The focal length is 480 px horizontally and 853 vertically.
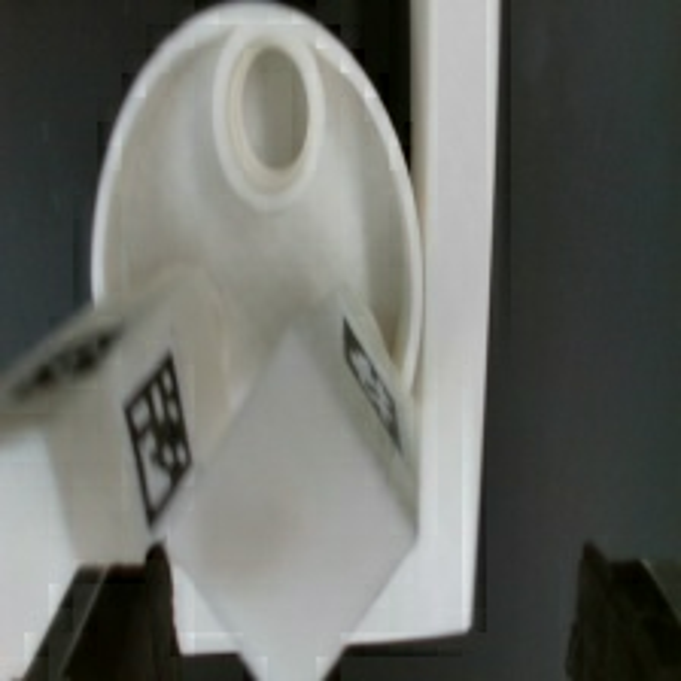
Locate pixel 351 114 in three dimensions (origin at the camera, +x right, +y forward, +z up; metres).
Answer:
(0.002, 0.156, 0.040)

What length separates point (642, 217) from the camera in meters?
0.180

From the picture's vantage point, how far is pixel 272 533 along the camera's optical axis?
0.301 ft

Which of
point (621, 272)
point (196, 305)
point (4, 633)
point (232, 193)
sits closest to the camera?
point (4, 633)

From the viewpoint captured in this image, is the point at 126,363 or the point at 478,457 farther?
the point at 478,457

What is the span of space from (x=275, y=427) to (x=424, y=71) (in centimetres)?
8.4

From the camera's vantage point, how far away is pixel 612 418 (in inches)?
7.60

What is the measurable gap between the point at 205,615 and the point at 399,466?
0.094m

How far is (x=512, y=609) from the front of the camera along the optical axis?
20.5cm

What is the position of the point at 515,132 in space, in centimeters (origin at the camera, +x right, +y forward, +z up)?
(6.1, 17.2, 4.1)

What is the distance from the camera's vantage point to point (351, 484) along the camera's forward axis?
9.1 centimetres

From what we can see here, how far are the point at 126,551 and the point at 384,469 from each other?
0.058 m

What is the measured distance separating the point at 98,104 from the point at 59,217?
1.07 inches

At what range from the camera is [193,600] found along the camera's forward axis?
165mm

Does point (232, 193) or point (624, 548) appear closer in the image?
point (232, 193)

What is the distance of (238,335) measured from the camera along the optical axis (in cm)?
17.1

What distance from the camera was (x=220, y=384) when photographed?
0.152 meters

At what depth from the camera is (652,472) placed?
7.81 inches

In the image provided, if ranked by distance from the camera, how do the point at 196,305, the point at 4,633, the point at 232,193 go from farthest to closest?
the point at 232,193
the point at 196,305
the point at 4,633

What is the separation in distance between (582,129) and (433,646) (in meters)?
0.130

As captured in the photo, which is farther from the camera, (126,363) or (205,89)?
(205,89)

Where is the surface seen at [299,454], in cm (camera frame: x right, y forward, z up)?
(-0.9, 9.0, -1.3)

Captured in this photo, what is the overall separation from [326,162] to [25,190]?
10.5cm
